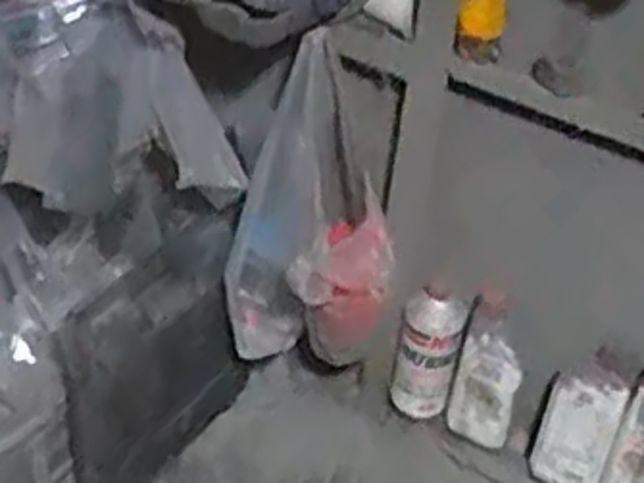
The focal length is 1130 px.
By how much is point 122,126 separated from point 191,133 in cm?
9.8

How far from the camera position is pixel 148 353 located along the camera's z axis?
135.3cm

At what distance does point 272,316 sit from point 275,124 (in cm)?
23.9

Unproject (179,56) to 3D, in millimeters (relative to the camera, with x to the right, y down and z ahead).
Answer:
(-165, -214, 1309)

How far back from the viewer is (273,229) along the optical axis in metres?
1.39

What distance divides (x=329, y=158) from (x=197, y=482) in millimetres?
454

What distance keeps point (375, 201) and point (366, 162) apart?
50 millimetres

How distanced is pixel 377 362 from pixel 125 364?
1.165 ft

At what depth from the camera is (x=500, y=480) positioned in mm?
1507

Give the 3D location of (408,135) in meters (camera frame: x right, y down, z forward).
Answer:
(0.104, -0.127, 1.353)

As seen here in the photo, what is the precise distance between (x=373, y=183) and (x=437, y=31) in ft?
0.72

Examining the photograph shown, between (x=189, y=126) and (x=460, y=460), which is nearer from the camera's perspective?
(x=189, y=126)

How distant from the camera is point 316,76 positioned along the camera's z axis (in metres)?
1.33

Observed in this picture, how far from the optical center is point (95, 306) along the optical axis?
1357 millimetres

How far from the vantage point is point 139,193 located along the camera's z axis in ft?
5.09

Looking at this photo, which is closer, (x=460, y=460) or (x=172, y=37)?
(x=172, y=37)

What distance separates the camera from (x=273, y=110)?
1.36 metres

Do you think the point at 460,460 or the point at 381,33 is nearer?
the point at 381,33

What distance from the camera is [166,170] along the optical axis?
4.861 ft

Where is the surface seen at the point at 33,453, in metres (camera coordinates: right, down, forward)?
(-0.346, 0.253, 1.376)

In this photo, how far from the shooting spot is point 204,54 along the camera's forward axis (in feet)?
4.34
